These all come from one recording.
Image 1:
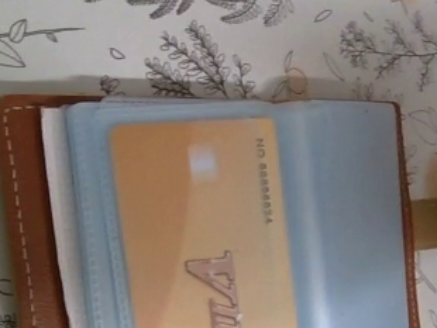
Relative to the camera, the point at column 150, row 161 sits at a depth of 0.137 meters.
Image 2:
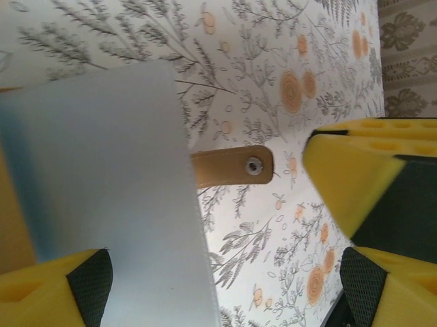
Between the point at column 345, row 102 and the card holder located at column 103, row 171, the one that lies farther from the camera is the point at column 345, row 102.
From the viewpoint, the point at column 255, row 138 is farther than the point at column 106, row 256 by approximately 0.113 meters.
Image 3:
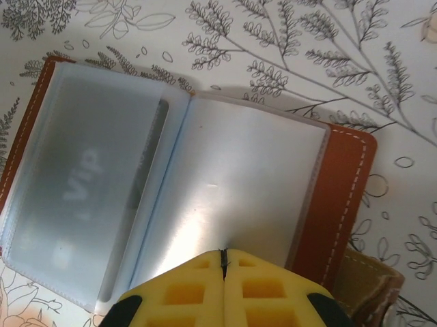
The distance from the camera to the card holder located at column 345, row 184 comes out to 0.093 meters.
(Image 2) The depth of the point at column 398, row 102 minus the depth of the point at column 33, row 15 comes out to 0.429 meters.
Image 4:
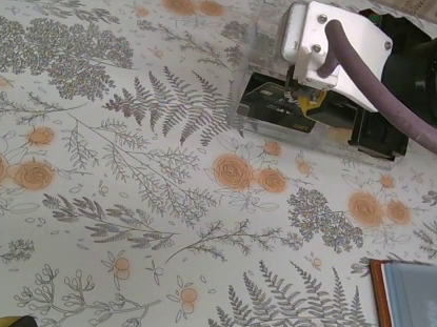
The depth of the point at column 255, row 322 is 0.325 meters.
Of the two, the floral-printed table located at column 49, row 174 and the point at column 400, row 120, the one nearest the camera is the point at column 400, row 120.
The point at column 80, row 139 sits 0.370 meters from the camera.
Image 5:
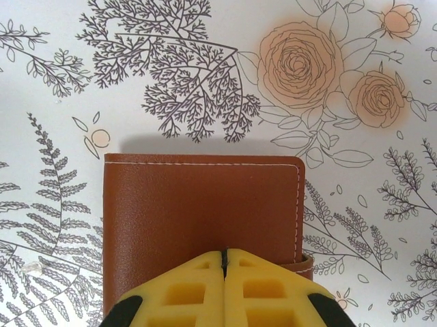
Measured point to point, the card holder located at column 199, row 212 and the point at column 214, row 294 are 0.036 meters apart.
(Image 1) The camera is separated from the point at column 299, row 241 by 0.169 meters.
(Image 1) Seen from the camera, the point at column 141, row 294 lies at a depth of 0.131 meters.
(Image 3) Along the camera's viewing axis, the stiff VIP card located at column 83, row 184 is 0.115 meters out.
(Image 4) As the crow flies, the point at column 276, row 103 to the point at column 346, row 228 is 0.145 meters.
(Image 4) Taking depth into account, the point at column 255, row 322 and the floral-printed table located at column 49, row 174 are 0.209 meters apart.
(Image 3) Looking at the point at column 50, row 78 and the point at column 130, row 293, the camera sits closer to the point at column 130, row 293.
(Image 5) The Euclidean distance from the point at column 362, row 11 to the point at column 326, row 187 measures 0.083 meters.
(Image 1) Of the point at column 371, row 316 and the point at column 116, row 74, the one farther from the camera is the point at column 371, row 316.
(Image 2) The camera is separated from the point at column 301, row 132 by 0.259 meters.
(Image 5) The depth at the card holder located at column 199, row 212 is 0.096 meters.
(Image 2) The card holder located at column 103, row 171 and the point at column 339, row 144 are 0.091 meters apart.
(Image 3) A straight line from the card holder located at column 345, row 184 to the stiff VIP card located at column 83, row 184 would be 0.106 meters long.
